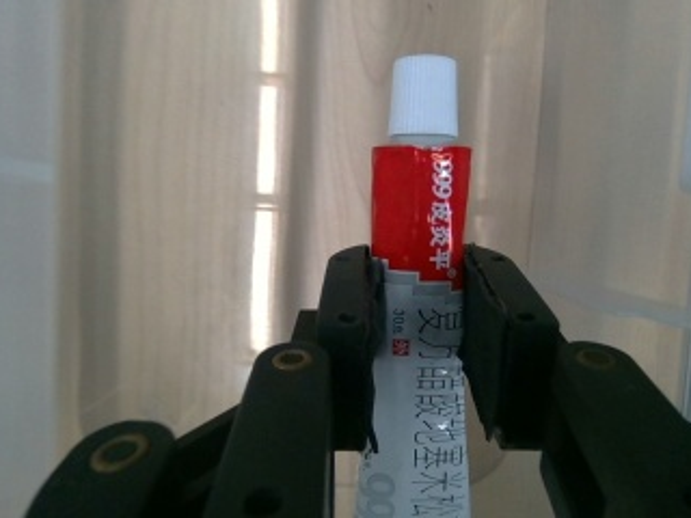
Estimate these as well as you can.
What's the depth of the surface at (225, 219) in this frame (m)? Its depth is about 0.184 m.
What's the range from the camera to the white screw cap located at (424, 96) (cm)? Roughly 9.2 cm from the viewpoint.
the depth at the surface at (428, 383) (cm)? 9.6 cm or so.
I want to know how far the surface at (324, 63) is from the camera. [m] Maybe 0.178 m.
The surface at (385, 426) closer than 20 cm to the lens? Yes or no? yes
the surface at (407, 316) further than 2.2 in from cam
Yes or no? yes
